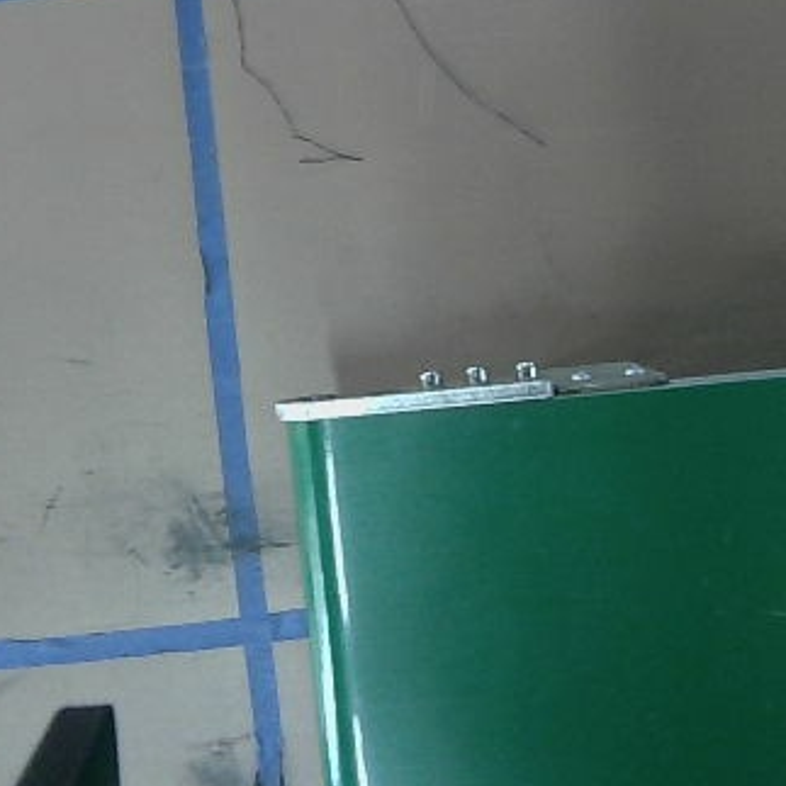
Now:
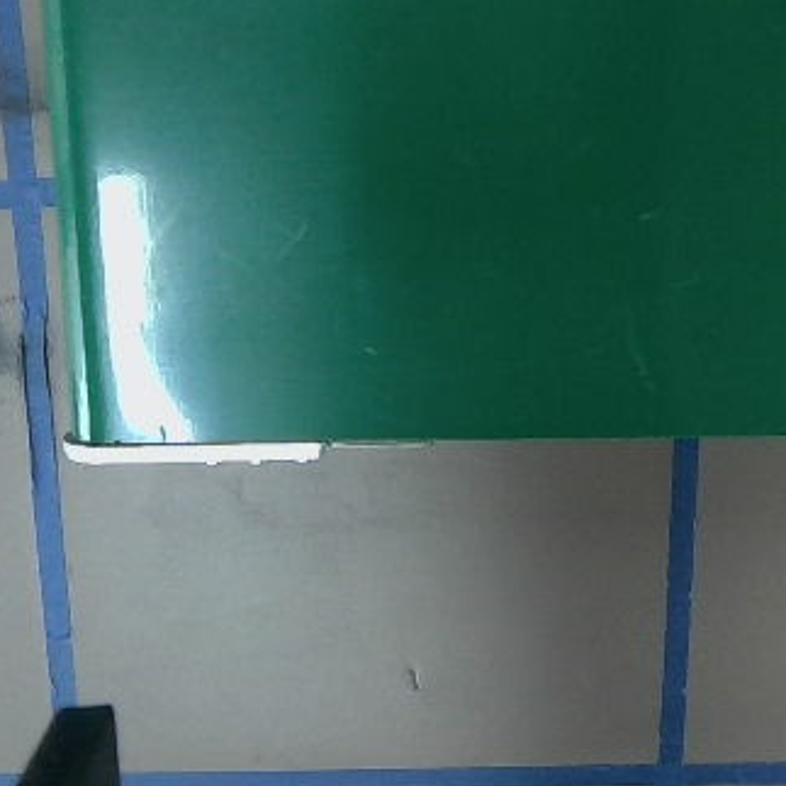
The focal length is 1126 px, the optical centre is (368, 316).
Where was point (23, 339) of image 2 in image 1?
[258, 778]
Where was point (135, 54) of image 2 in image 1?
[387, 523]
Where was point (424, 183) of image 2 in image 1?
[683, 627]
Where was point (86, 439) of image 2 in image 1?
out of view
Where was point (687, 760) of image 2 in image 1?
out of view
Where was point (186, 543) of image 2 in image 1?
out of view
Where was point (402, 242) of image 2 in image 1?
[666, 688]
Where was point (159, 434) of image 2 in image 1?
out of view
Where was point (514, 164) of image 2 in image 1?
[773, 601]
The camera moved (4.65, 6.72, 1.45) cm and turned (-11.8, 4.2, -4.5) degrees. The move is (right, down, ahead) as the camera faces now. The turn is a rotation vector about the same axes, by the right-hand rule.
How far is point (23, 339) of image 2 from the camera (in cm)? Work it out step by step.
Match in image 1: (258, 778)
Lens distortion: small
Corrected for the turn = (258, 778) rotated by (11.8, -4.2, 4.5) degrees = (157, 516)
Parallax in y = 516 - 339 = 177 px
Pixels from centre = 516 - 316 = 200 px
Depth = (focal length · move down - pixels from centre · move ahead) / parallax = (1126 · 6.72 - 200 · 1.45) / 177 = (7566.72 - 290) / 177 = 7276.72 / 177 = 41.1 cm
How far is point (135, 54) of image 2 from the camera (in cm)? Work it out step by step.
Match in image 1: (387, 523)
Lens distortion: small
Corrected for the turn = (387, 523) rotated by (11.8, -4.2, 4.5) degrees = (298, 287)
Parallax in y = 287 - 54 = 233 px
Pixels from centre = 287 - 316 = -29 px
Depth = (focal length · move down - pixels from centre · move ahead) / parallax = (1126 · 6.72 - (-29) · 1.45) / 233 = (7566.72 - (-42.05)) / 233 = 7608.77 / 233 = 32.7 cm
